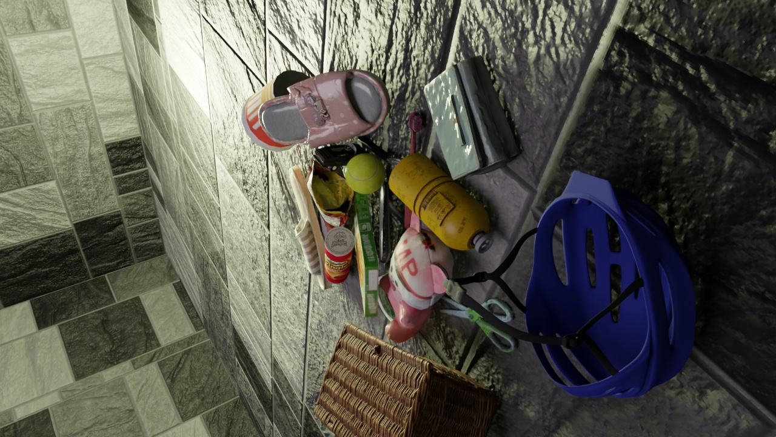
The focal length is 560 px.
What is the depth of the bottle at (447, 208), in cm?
73.6
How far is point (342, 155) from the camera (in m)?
0.90
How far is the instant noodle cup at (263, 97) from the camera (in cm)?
102.9
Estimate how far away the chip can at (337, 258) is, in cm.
104.6
